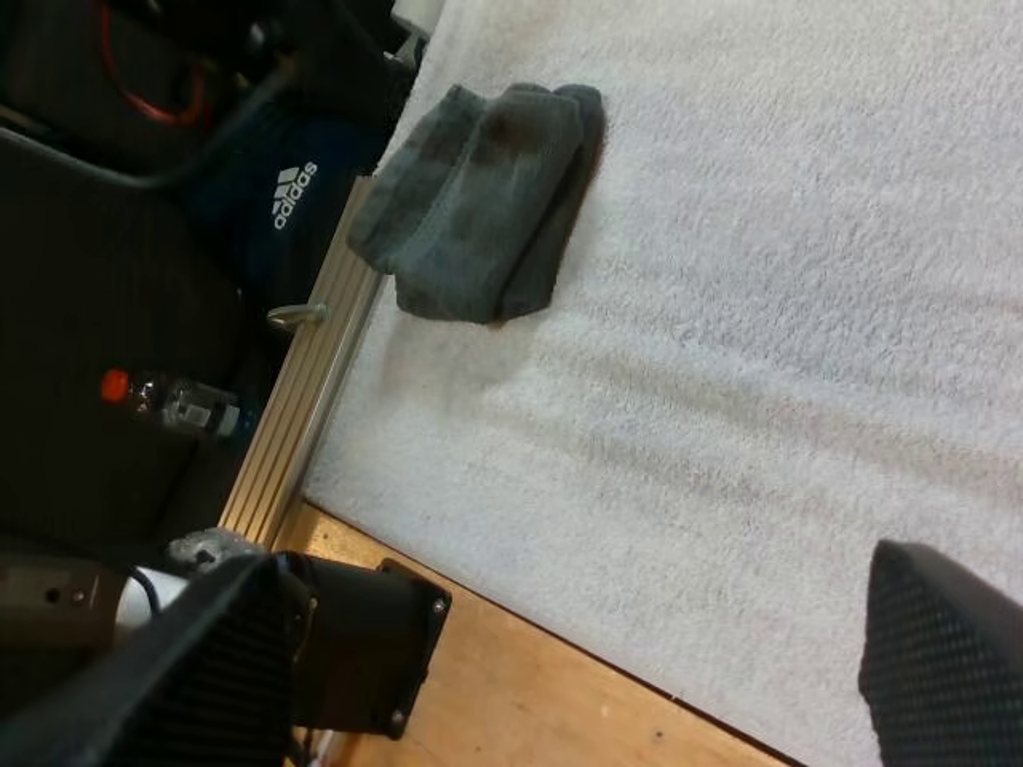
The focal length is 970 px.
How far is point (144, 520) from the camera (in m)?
1.96
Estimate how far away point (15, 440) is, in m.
1.77
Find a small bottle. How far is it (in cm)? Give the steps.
Position in the image: (194, 408)
Opposite edges: (101, 385), (248, 422)
Size in pixels = √((248 − 101)² + (422 − 385)²) = 152 px
Real size ≈ 29.8 cm
Distance from the camera = focal length × real size / size in pixels = 970 × 29.8 / 152 = 190.2 cm
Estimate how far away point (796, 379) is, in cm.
47.5
